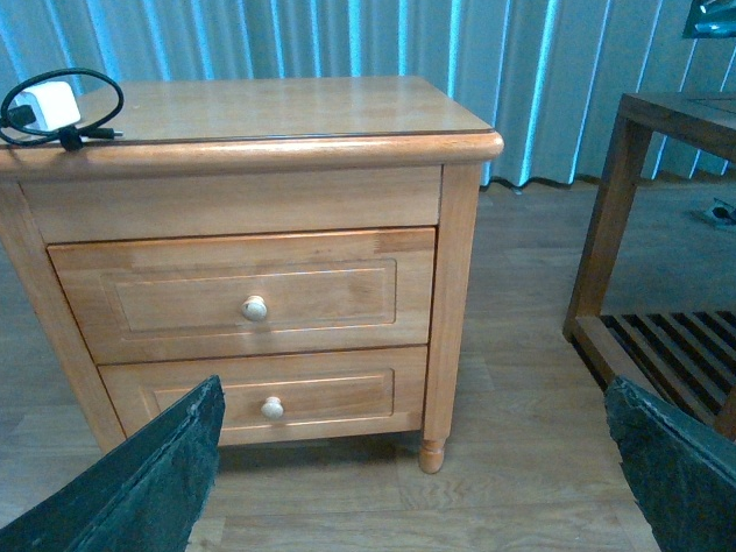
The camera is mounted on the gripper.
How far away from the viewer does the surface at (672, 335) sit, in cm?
86.4 cm
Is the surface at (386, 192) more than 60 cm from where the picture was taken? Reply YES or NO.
NO
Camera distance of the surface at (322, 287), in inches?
18.9 in
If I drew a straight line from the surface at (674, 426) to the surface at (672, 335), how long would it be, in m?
0.948 m
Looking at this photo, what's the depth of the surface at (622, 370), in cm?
76.7 cm
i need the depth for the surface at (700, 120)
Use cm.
56.6 cm
